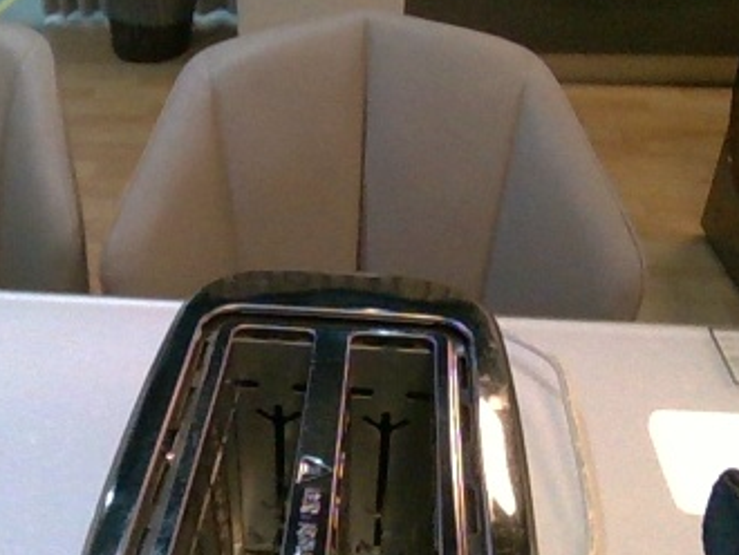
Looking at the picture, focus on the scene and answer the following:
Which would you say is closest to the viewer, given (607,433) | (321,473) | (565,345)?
(321,473)

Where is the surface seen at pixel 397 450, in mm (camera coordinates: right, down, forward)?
(13, 84, 435)

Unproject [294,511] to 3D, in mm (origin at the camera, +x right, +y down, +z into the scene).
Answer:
(-26, 82, 308)

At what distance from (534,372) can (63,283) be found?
46.0 cm

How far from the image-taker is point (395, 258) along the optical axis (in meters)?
0.928

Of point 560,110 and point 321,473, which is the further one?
point 560,110

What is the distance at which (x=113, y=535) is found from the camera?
295 mm

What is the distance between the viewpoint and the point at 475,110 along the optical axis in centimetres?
88.3

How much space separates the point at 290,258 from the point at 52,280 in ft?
0.784

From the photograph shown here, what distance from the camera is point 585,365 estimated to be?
0.712 metres

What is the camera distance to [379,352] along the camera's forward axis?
15.80 inches

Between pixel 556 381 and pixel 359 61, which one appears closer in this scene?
pixel 556 381

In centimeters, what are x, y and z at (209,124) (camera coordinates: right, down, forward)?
(-15.4, -14.7, 84.6)

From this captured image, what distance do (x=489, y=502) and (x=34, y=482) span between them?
0.359m

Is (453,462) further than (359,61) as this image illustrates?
No

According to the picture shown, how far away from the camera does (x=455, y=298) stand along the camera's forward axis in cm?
42.7

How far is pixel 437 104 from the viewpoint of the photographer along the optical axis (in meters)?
0.887

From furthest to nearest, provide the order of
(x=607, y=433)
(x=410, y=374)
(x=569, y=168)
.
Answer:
(x=569, y=168) > (x=607, y=433) > (x=410, y=374)

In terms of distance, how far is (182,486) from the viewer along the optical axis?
0.317 meters

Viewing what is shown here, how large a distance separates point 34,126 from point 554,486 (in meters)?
0.601

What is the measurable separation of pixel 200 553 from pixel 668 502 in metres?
0.369

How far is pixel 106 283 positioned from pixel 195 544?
1.727ft

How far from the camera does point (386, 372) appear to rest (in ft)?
1.337
